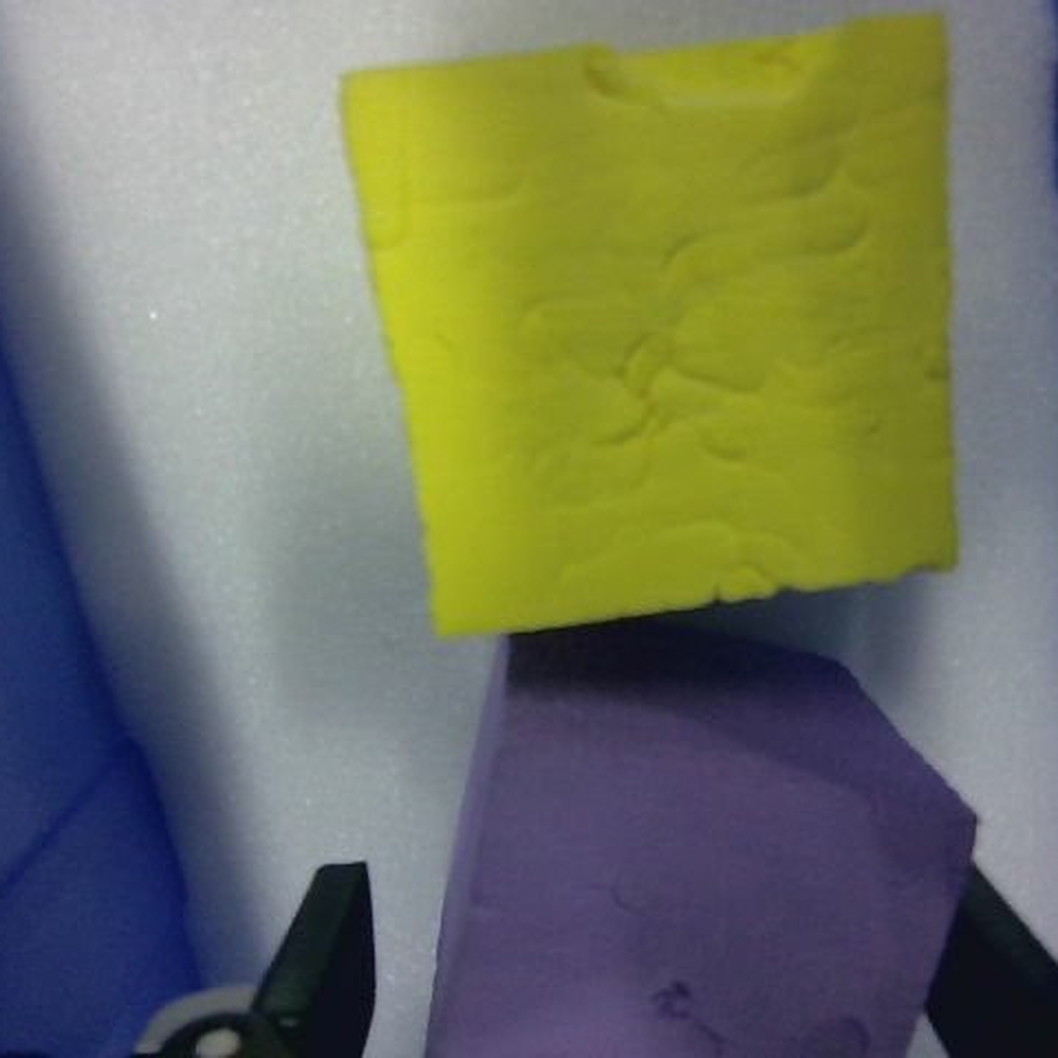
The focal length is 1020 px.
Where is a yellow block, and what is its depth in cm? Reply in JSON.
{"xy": [664, 395], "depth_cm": 10.8}
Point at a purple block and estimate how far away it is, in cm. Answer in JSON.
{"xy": [697, 858], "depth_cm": 12.0}
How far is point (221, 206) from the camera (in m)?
0.159
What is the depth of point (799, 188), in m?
0.104
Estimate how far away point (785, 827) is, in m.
0.120
